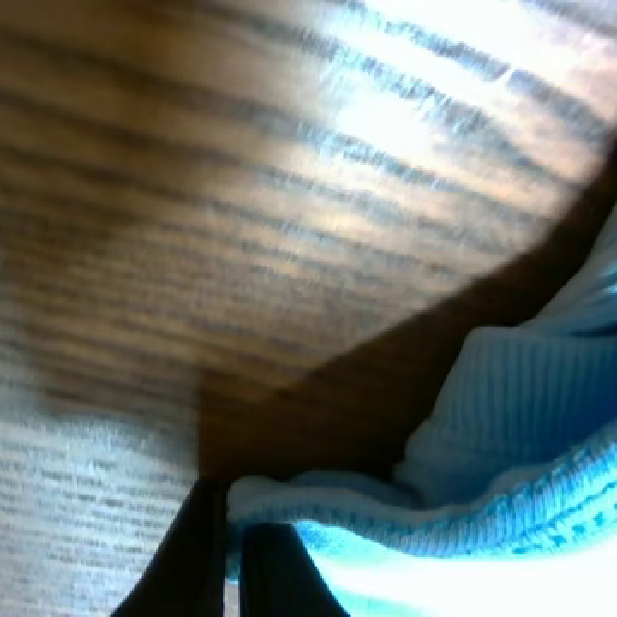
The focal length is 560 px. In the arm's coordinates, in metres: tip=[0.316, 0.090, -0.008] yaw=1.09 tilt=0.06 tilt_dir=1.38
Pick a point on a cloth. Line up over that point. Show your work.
Cloth: at (583, 496)
Where the gripper would land: (231, 492)
Gap right in the image: about 0.047 m
Gap up in the image: about 0.016 m
Image right, in the arm's axes = (cos(yaw), sin(yaw)) = (cos(1.09), sin(1.09)) = (0.462, 0.887)
Image up, in the arm's axes = (-sin(yaw), cos(yaw)) = (-0.887, 0.462)
Move = gap right * image right + gap up * image up = 0.047 * (0.462, 0.887) + 0.016 * (-0.887, 0.462) = (0.008, 0.049) m
New position = tip + move = (0.316, 0.090) + (0.008, 0.049) = (0.324, 0.139) m
Length of the move = sqrt(0.008^2 + 0.049^2) = 0.050 m
Lined up before moving (within 0.02 m)? 0.050 >= 0.02, so no
